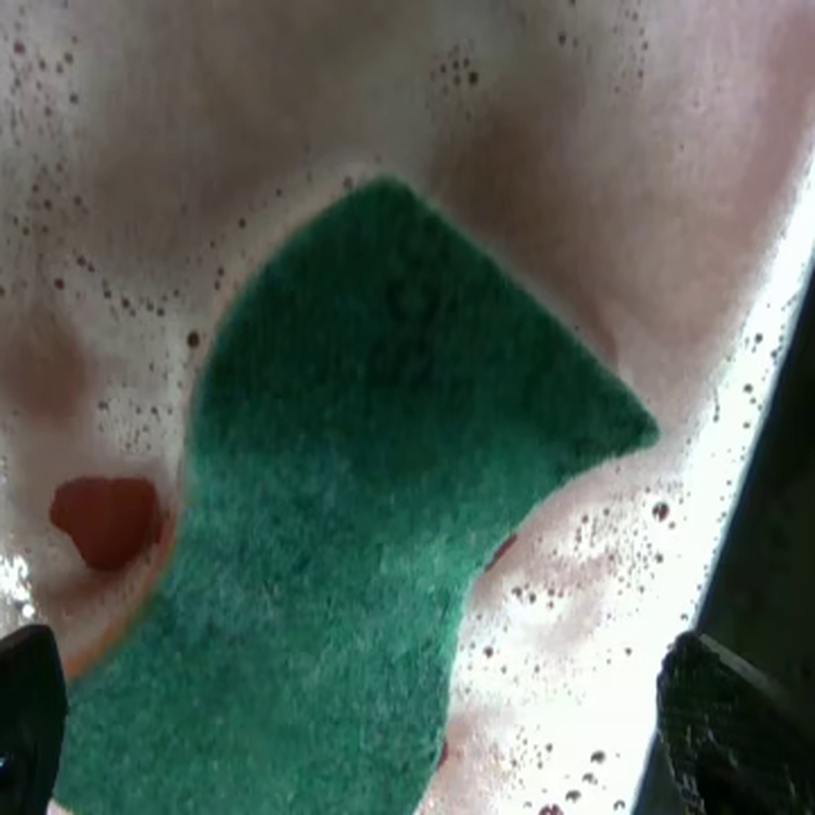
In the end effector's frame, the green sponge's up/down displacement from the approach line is 0.8 in up.
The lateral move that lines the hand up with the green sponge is 0.3 in to the right.
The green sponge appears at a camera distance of 4.6 in.
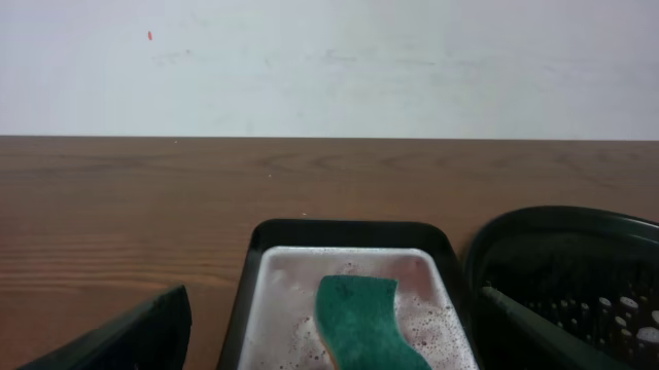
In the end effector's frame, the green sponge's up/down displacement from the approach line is 5.1 in down.
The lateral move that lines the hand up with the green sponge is 1.0 in to the right.
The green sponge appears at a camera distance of 9.1 in.
